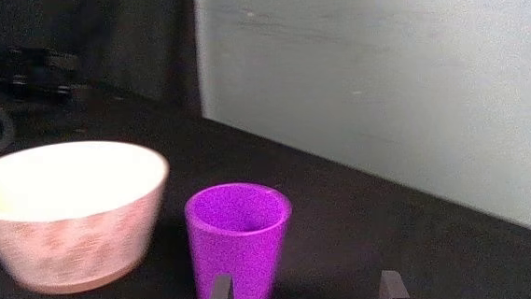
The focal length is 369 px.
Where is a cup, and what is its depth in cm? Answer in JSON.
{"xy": [237, 247], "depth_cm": 21.1}
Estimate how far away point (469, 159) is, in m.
0.70
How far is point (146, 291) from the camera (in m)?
0.28
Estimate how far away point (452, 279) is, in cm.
32.1
